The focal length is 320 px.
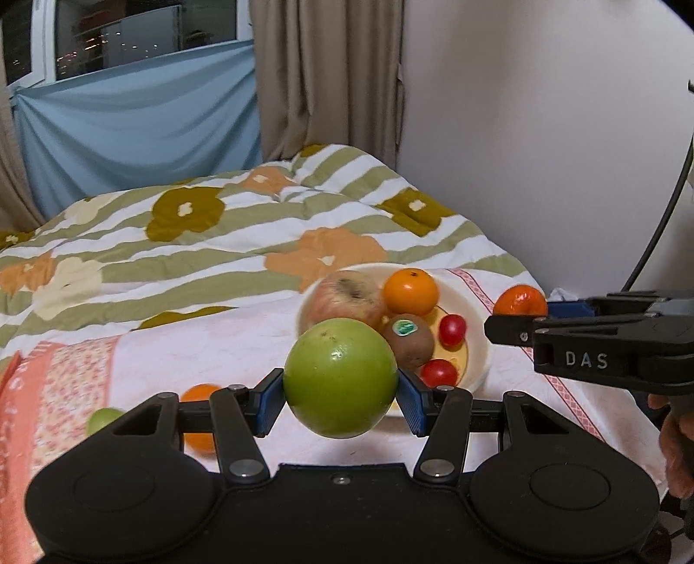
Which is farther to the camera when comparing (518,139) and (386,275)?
(518,139)

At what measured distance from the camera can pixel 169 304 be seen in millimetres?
627

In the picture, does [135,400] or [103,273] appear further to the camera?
[103,273]

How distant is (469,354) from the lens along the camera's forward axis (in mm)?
313

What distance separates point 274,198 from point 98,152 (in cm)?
94.8

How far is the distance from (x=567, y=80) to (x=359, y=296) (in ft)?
2.91

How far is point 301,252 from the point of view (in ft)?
2.52

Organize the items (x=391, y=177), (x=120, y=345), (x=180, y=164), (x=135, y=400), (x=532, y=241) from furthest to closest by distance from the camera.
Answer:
1. (x=180, y=164)
2. (x=391, y=177)
3. (x=532, y=241)
4. (x=120, y=345)
5. (x=135, y=400)

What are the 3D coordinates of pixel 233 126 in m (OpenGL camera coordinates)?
(-0.486, 0.788, -1.240)

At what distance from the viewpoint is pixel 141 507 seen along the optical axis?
0.138ft

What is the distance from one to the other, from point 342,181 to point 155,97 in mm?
910

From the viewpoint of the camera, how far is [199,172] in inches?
51.05

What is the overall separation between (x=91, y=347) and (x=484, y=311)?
49.0 cm

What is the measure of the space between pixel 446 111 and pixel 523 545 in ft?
4.33

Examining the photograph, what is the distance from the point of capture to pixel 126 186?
45.59 inches

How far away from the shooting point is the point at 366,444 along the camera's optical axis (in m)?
0.25

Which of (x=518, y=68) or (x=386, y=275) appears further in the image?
(x=518, y=68)

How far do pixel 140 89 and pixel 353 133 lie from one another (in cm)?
97.9

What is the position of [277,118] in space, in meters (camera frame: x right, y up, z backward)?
(-0.255, 0.727, -1.117)

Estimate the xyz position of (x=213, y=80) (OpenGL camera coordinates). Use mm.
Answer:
(-547, 946, -1061)

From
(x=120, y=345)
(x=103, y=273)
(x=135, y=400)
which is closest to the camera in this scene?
(x=135, y=400)

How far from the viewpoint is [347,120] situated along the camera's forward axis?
3.961 feet

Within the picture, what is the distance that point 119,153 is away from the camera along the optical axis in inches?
41.79
